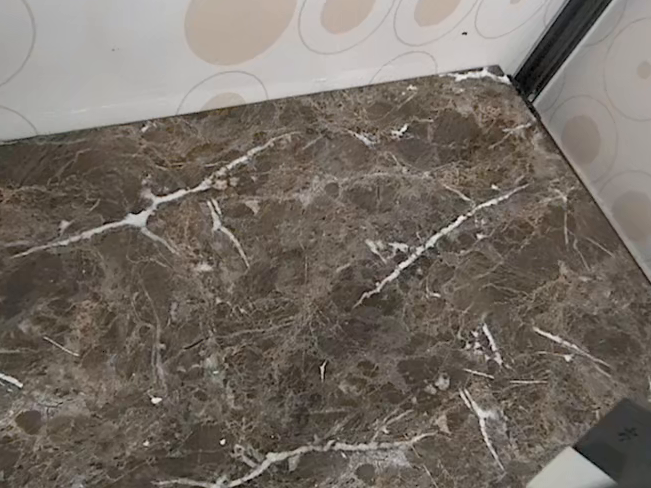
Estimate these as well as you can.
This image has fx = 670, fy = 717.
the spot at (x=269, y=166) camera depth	0.64 meters
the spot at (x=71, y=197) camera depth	0.55 meters
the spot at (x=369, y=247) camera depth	0.63 meters
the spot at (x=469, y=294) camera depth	0.64 meters
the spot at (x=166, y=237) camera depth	0.56 meters
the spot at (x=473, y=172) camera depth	0.73 meters
